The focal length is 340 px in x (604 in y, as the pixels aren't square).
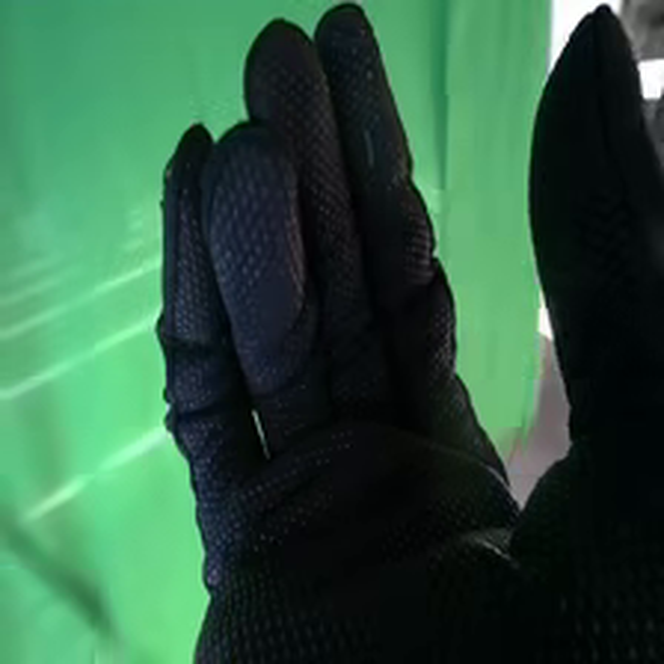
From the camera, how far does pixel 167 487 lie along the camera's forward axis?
87.6 centimetres

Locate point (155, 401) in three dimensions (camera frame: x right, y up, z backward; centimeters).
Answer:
(-44.3, -10.1, -82.2)

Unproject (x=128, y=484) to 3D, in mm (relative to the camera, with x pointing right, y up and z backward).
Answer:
(-524, -222, -844)

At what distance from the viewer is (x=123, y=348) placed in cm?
77.6

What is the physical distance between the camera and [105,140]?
0.687m

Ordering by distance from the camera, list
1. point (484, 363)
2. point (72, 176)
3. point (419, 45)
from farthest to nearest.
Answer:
point (484, 363) > point (419, 45) > point (72, 176)

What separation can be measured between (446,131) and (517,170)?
0.906 ft

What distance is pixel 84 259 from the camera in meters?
0.718

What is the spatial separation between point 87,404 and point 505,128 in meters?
1.211

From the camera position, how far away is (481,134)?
1003 millimetres

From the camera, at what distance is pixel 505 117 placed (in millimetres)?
1006

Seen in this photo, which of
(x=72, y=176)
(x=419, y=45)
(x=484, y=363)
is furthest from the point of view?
(x=484, y=363)

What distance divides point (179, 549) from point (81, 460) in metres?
0.273

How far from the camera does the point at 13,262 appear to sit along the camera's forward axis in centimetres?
68.6

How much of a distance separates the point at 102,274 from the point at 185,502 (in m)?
0.388

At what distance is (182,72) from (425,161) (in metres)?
0.635

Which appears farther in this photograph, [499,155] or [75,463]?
[499,155]

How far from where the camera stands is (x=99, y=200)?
0.704 m

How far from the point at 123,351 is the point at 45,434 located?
203 mm

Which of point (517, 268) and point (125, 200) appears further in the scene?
point (517, 268)

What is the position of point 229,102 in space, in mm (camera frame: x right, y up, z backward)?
(-241, 291, -760)

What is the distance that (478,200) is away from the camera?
1.038 meters

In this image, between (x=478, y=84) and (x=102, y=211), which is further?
(x=478, y=84)
